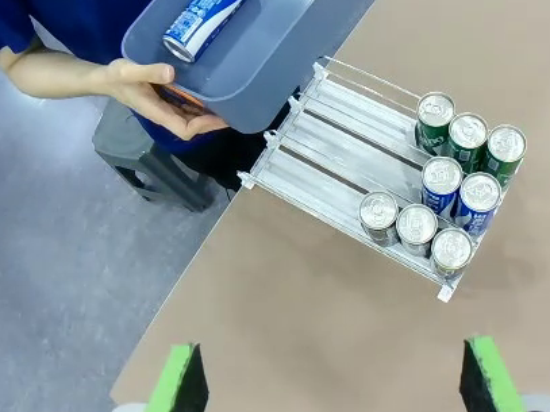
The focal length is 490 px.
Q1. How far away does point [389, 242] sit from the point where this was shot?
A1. approx. 673 mm

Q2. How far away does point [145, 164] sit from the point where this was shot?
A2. approx. 1488 mm

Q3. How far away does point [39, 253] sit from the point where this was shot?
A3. approx. 1951 mm

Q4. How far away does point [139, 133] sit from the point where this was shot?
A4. approx. 1475 mm

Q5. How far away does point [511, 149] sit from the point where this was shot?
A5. approx. 560 mm

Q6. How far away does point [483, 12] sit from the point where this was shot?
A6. approx. 777 mm

